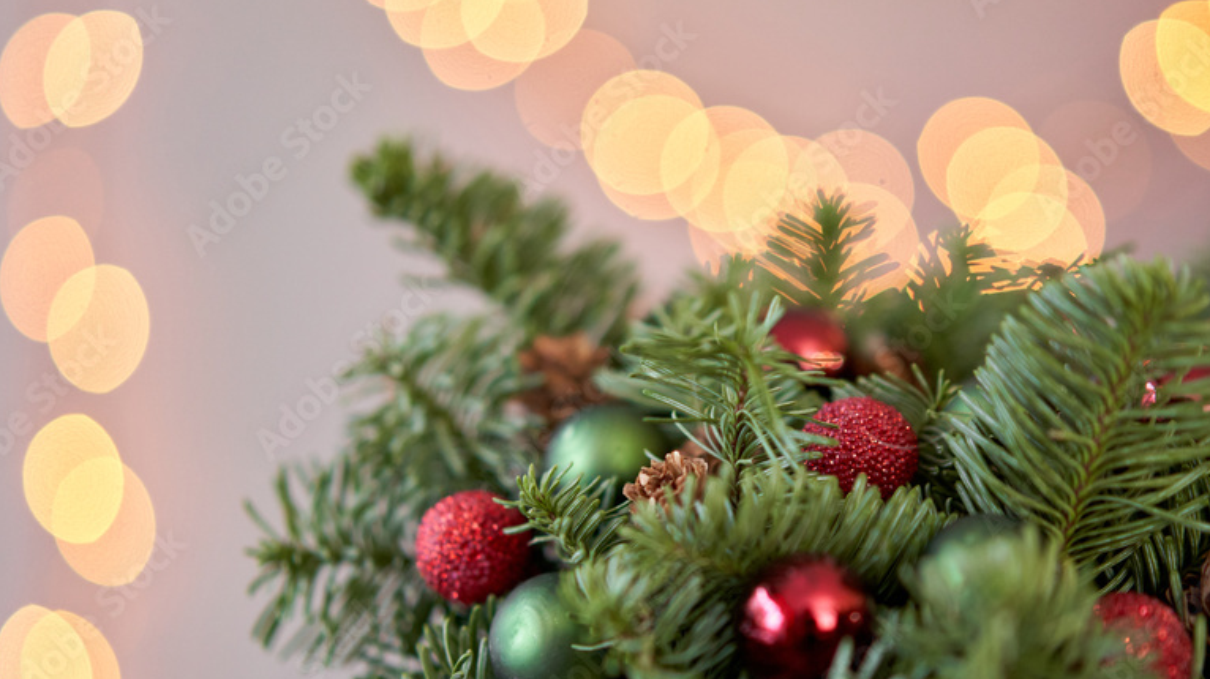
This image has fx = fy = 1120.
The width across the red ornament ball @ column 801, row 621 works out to 2.7 cm.
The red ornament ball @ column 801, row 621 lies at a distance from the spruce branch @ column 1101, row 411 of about 7.3 cm.
